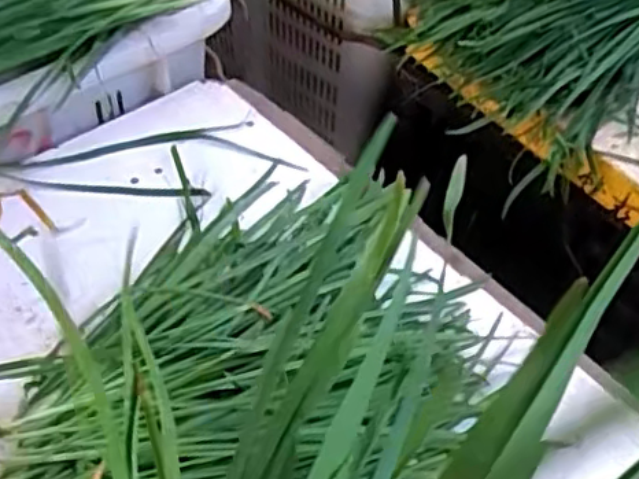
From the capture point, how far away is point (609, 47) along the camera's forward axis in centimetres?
79.9

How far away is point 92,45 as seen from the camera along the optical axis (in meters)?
0.658

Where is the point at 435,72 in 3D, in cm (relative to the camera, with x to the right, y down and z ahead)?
(11.4, -16.2, 80.7)

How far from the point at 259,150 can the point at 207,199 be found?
0.273ft

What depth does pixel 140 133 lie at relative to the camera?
2.363ft

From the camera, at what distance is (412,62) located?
831mm

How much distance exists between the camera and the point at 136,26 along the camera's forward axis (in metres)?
0.686

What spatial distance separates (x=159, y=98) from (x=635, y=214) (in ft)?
1.466

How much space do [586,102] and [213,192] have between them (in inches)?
14.12

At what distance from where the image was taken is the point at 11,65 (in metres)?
0.631

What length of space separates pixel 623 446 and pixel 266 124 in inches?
16.20

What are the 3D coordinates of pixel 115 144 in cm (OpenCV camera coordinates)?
(-17.5, -8.0, 71.0)

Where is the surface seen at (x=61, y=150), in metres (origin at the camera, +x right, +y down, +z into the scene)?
(-0.219, -0.074, 0.698)

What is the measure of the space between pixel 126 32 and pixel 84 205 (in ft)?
0.477

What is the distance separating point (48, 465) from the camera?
474mm

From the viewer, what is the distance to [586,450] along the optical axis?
1.803 ft

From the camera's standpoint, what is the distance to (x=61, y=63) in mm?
649
